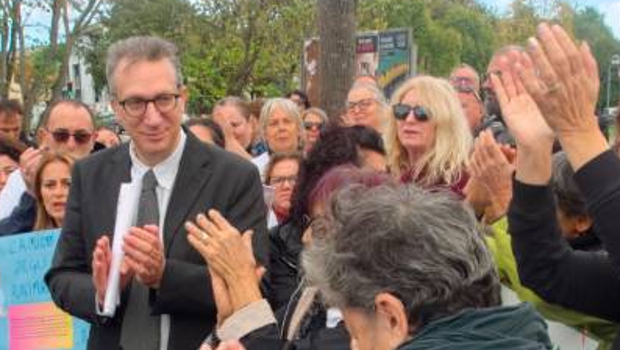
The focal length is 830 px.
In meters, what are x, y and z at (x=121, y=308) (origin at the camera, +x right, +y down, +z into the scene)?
(-0.61, 0.43, 2.78)

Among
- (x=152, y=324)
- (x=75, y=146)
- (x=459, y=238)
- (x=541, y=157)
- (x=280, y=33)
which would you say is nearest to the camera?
(x=459, y=238)

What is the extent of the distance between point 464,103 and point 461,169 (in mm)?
2027

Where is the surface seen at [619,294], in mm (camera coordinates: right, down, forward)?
(837, 324, 2183)

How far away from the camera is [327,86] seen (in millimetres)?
7906

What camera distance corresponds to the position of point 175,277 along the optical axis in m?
2.56

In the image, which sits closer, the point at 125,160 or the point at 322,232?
the point at 322,232

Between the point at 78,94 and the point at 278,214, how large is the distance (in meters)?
41.2

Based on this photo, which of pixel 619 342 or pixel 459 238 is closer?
pixel 459 238

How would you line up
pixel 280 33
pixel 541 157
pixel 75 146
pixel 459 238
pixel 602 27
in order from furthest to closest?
pixel 602 27 → pixel 280 33 → pixel 75 146 → pixel 541 157 → pixel 459 238

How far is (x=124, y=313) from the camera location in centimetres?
278

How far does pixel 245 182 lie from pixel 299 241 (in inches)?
15.2

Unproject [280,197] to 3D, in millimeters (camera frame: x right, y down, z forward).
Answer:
(-143, 113, 4195)

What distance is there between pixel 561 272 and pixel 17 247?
280 centimetres

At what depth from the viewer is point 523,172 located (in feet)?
6.51

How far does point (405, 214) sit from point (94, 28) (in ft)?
82.9

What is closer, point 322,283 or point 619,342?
point 322,283

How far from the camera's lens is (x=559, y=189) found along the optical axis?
9.01 ft

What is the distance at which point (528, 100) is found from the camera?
200cm

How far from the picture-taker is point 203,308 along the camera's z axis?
8.49 ft

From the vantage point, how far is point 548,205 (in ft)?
6.69

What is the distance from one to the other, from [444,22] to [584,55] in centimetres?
5635

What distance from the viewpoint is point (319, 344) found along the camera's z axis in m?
2.16
